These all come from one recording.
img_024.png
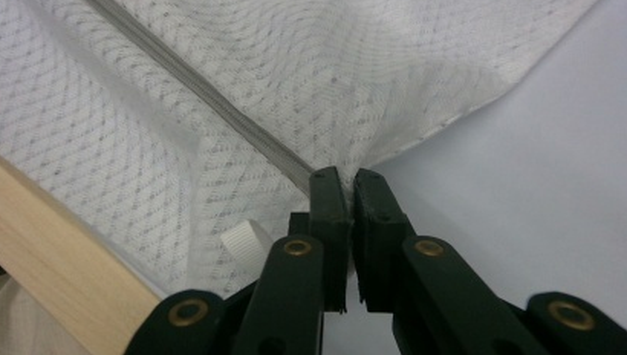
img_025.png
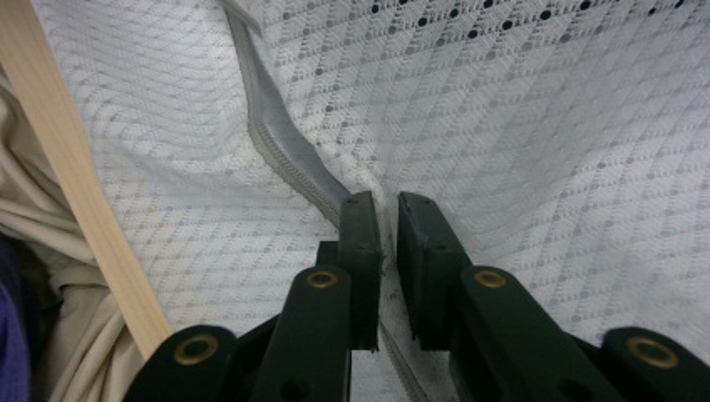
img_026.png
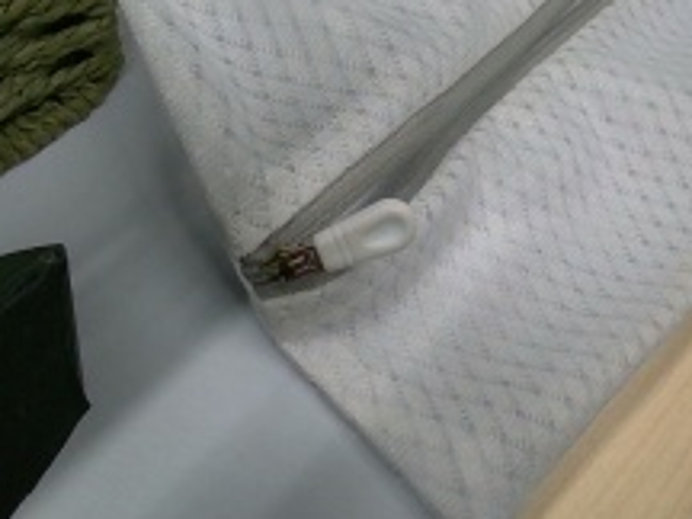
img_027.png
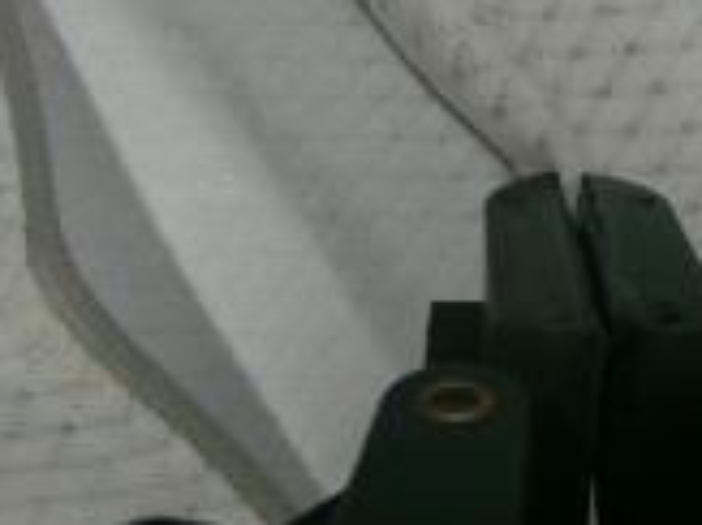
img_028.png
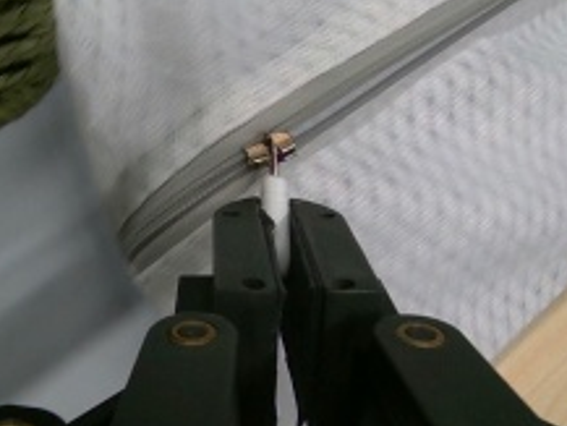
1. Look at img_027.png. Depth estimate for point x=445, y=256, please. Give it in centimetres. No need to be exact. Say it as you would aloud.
Fourteen centimetres.
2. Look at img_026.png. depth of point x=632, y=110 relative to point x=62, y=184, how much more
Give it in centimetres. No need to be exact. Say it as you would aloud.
Three centimetres.
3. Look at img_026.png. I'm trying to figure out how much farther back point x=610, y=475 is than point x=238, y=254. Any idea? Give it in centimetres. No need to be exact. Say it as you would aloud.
Three centimetres.
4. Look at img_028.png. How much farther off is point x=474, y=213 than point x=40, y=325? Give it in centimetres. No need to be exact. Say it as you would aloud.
Three centimetres.
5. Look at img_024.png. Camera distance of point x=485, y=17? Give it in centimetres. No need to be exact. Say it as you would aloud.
Seventeen centimetres.
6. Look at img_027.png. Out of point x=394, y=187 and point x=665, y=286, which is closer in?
Point x=665, y=286.
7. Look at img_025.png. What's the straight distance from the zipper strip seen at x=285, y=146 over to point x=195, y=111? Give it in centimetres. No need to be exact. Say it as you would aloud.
Four centimetres.
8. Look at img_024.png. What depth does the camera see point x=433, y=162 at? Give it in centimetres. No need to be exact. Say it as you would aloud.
Sixteen centimetres.
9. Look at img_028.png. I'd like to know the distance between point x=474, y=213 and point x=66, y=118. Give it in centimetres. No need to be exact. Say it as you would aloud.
Eleven centimetres.
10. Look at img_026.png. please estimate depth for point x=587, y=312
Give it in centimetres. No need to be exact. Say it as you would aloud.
Sixteen centimetres.
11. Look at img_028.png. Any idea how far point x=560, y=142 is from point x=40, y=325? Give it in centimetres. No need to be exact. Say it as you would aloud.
Sixteen centimetres.
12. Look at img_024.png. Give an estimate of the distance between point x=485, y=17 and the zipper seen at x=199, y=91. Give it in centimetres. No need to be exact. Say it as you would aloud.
Fifteen centimetres.
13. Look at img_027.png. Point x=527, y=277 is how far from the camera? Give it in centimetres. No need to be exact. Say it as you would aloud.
Nine centimetres.
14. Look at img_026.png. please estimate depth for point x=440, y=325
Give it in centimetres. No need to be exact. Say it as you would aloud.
Sixteen centimetres.
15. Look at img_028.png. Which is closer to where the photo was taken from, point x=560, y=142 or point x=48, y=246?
Point x=48, y=246.
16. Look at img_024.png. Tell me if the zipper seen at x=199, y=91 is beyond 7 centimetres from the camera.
Yes.
